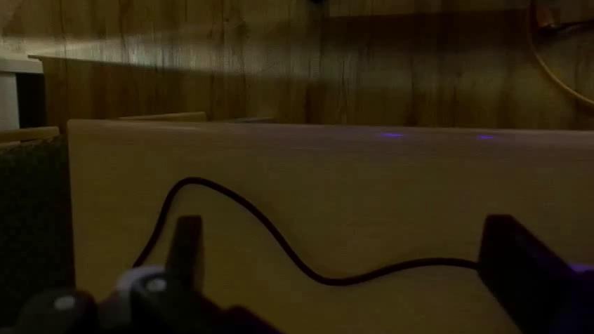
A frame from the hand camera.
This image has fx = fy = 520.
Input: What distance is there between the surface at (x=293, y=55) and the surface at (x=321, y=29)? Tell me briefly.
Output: A string stretched from the surface at (x=293, y=55) to the surface at (x=321, y=29) would measure 3.7 in.
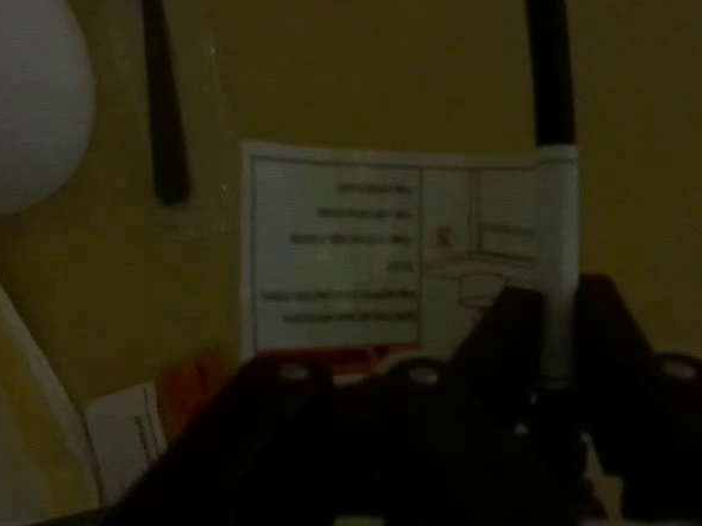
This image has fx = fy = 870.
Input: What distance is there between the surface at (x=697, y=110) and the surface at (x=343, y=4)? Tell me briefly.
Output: A string stretched from the surface at (x=697, y=110) to the surface at (x=343, y=4) would measure 5.8 in.
